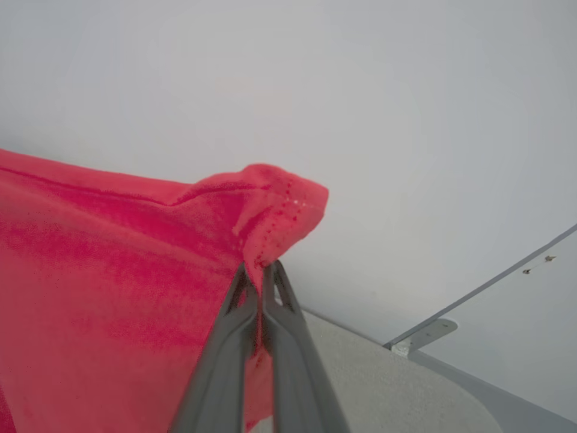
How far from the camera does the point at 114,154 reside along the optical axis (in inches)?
18.10

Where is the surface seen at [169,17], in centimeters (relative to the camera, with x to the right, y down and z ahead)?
(-13.1, -22.0, 31.1)

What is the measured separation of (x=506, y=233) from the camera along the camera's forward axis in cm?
39.9

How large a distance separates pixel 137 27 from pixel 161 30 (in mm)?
33

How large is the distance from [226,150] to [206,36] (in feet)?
0.47

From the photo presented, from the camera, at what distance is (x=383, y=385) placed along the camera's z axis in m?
0.38

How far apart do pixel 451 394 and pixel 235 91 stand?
483mm

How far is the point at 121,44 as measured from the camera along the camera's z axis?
0.34 metres

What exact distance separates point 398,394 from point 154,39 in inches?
20.72

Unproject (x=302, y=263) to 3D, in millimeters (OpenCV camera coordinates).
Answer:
(23, 82, 514)

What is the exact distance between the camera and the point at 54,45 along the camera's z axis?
36.3cm

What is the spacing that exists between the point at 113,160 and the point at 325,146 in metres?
0.35

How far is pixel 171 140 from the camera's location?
0.43 m

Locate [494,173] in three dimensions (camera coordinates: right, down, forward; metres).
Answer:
(0.233, -0.048, 0.360)

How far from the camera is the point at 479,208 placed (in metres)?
0.40

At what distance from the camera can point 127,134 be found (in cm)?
43.7

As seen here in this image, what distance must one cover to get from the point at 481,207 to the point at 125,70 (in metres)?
0.49

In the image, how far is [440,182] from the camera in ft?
1.25
